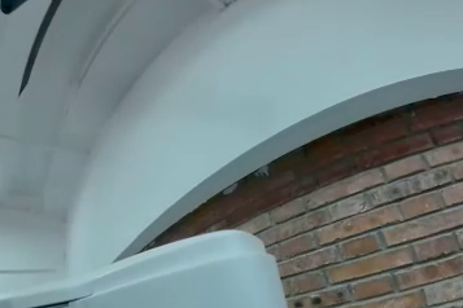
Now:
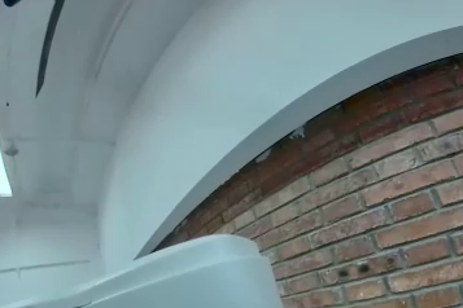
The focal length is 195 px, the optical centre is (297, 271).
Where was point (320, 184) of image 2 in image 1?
[280, 221]
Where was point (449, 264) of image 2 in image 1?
[392, 299]
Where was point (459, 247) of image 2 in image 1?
[402, 284]
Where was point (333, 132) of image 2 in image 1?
[294, 174]
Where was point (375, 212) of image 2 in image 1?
[327, 251]
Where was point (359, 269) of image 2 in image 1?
[312, 301]
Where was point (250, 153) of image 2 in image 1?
[220, 185]
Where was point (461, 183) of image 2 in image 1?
[405, 226]
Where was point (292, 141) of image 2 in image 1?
[257, 178]
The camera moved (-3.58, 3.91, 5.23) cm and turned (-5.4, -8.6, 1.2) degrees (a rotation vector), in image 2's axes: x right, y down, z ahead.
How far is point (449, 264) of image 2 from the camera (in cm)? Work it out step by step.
Same point in image 1: (392, 299)
Lens distortion: too large to triangulate
Depth by eye ~ 39.2 cm
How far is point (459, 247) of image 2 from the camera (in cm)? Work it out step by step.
Same point in image 1: (402, 284)
Lens distortion: too large to triangulate
Depth by eye ~ 37.6 cm
